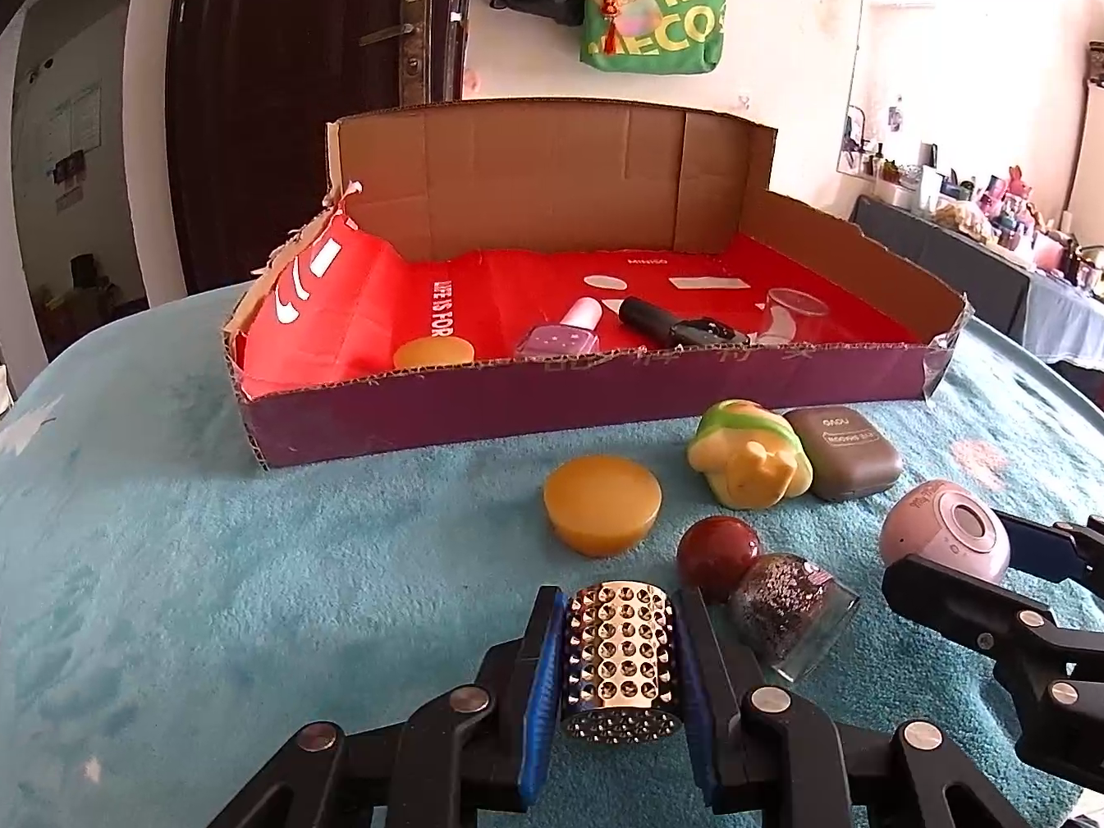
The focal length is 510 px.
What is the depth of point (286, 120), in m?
0.665
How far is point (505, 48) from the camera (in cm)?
83.1
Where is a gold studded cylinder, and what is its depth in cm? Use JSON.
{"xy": [621, 688], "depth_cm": 9.1}
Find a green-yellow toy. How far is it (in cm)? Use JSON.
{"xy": [744, 448], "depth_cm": 16.2}
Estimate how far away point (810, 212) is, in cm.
33.1
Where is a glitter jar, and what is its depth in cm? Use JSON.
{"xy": [790, 610], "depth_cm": 12.2}
